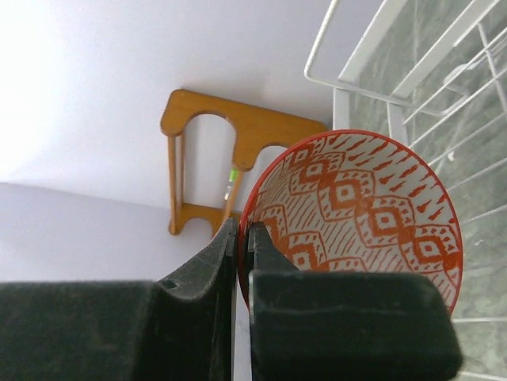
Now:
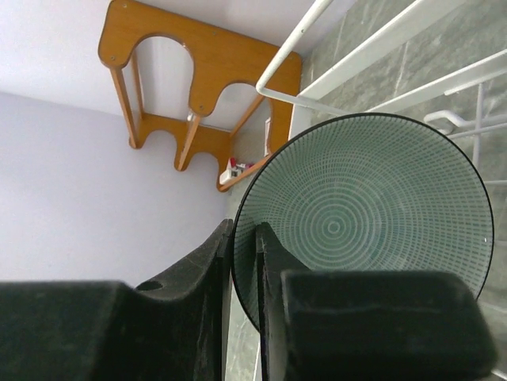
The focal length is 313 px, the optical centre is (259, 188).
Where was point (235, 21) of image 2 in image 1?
[269, 98]
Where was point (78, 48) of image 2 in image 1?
[138, 138]
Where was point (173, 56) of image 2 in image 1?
[215, 139]
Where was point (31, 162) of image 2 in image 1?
[78, 249]
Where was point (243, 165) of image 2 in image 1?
hidden
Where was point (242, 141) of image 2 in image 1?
hidden
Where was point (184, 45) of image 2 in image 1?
[227, 118]
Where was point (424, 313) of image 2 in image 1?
on the gripper
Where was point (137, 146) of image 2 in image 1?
[176, 231]
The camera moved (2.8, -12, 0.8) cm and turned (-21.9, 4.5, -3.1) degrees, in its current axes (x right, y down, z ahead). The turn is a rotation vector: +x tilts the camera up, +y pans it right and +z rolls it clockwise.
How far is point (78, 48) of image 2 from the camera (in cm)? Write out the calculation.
Match in image 1: (138, 138)
Lens distortion: small
Without the rotation = (138, 138) rotated by (21.9, -4.5, 3.1) degrees = (93, -14)
Shift in y = -14 - 48 = -62 px
Pixels from centre = -14 - 188 = -202 px
Depth = (focal length · move down - pixels from centre · move ahead) / shift = (313 · (-12) - (-202) · 0.8) / (-62) = (-3756 - (-161.6)) / (-62) = -3594.4 / (-62) = 58.0 cm
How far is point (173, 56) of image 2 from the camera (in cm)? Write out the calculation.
Match in image 1: (215, 139)
Lens distortion: small
Without the rotation = (215, 139) rotated by (21.9, -4.5, 3.1) degrees = (187, -4)
Shift in y = -4 - 56 = -60 px
Pixels from centre = -4 - 188 = -192 px
Depth = (focal length · move down - pixels from centre · move ahead) / shift = (313 · (-12) - (-192) · 0.8) / (-60) = (-3756 - (-153.6)) / (-60) = -3602.4 / (-60) = 60.0 cm
